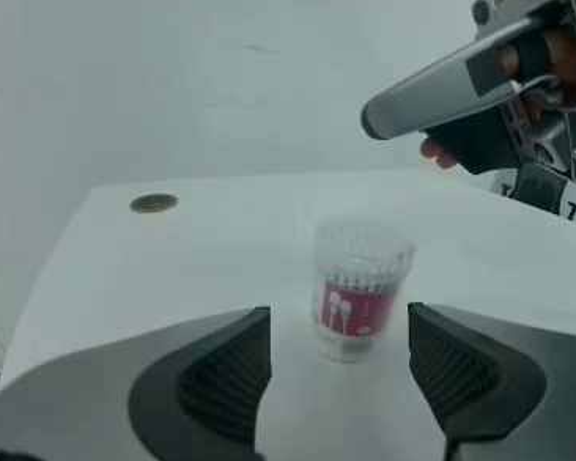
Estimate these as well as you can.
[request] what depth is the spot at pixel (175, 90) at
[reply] approx. 51.9 cm
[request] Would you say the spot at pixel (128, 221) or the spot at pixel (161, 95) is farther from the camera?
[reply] the spot at pixel (161, 95)
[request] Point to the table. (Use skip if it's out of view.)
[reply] (469, 243)
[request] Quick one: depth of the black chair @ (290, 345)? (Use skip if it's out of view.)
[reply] skip
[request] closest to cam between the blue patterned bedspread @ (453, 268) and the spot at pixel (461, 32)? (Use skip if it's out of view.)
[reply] skip
